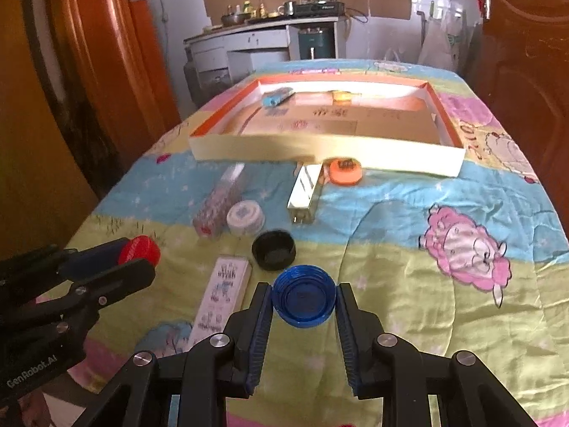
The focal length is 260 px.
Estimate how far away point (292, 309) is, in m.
0.120
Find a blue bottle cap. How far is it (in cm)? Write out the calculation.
Pixel: (305, 292)
Edge pixels: (304, 264), (304, 327)
Size in pixels = 327 − 264 = 63 px
Physical size ≈ 3.0 cm
Depth = focal length × physical size ÷ size in pixels = 260 × 3.0 ÷ 63 = 12.4 cm
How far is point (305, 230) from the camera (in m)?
0.200
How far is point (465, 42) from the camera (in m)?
1.081
